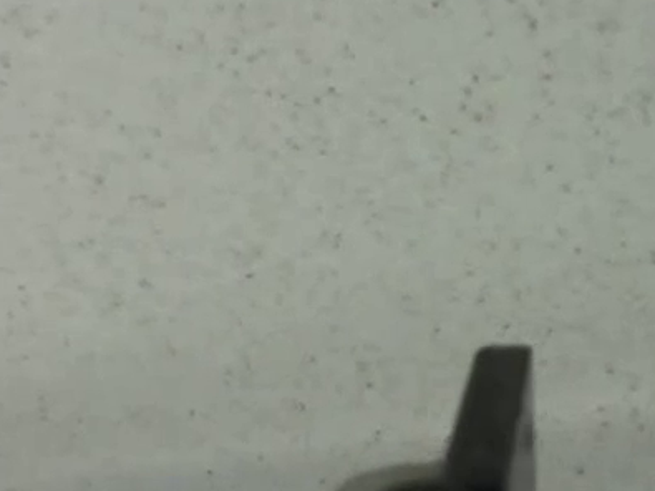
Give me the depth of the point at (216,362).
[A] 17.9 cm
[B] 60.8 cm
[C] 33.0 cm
[C] 33.0 cm

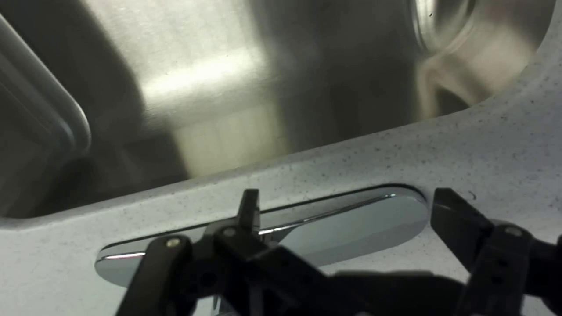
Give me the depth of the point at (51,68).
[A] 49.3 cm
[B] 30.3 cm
[B] 30.3 cm

